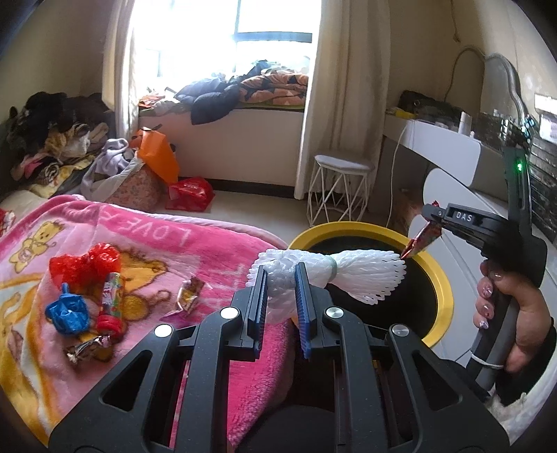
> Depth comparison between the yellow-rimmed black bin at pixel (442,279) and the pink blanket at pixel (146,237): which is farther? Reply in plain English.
The pink blanket is farther.
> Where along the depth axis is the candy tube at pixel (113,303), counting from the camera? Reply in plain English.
Around 191 mm.
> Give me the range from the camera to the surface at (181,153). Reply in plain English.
Its depth is about 1506 mm.
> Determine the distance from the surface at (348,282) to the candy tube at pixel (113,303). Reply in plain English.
Estimated: 264 mm.
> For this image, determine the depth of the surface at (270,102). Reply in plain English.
1251 mm.
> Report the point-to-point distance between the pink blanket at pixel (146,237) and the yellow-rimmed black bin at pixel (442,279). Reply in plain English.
I'd say 509 mm.
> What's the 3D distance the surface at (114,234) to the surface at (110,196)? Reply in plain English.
My estimate is 1068 mm.
